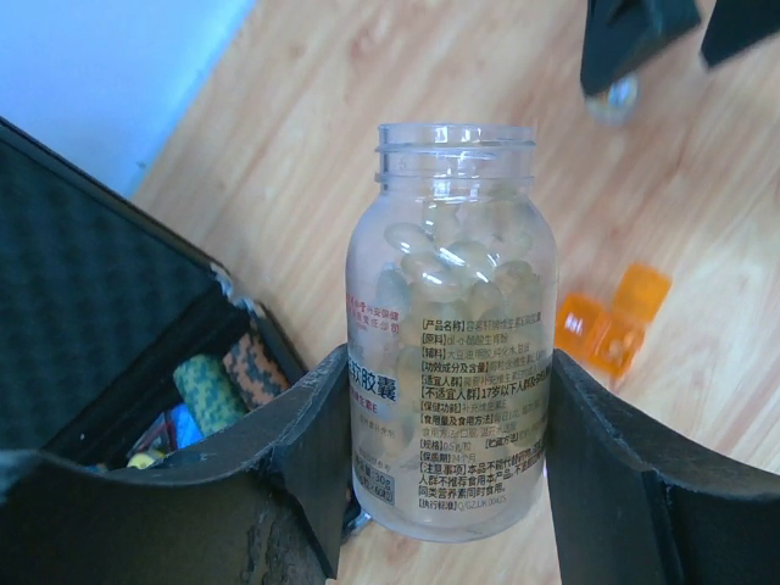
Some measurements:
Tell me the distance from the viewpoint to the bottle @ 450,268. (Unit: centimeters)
10.6 centimeters or so.
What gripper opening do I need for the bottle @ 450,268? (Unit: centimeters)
About 4.6 centimeters, judging by the image.
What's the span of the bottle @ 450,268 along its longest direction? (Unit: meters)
It's 0.090 meters long.
